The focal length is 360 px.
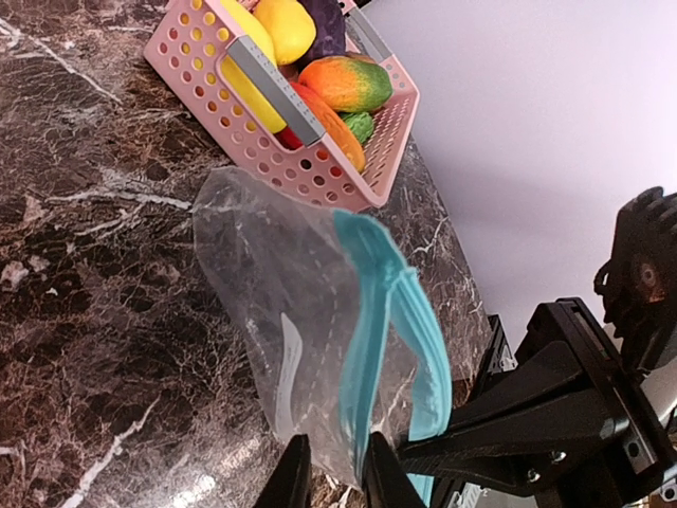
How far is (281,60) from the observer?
0.310 metres

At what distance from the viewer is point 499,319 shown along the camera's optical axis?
686 millimetres

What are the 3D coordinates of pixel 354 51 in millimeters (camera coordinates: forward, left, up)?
(419, -33, 264)

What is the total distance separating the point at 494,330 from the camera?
2.098 ft

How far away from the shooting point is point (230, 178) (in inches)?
9.94

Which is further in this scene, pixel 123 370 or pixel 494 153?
pixel 494 153

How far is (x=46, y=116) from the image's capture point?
0.156m

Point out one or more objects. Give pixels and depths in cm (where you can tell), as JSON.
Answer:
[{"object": "bag", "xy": [286, 308]}, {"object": "pink basket", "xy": [201, 65], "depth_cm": 21.1}]

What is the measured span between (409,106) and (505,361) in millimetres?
504

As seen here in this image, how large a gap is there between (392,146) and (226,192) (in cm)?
15.8

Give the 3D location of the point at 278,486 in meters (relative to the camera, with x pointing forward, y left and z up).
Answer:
(0.065, 0.011, -0.048)

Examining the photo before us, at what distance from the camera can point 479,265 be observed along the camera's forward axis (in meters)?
0.679

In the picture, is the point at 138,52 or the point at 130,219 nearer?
the point at 130,219

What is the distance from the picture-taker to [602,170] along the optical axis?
50.5 centimetres

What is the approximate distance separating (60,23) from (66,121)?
0.089m

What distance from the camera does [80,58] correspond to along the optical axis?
0.180 m

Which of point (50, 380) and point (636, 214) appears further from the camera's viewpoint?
point (50, 380)

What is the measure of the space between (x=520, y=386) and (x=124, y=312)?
0.620 feet
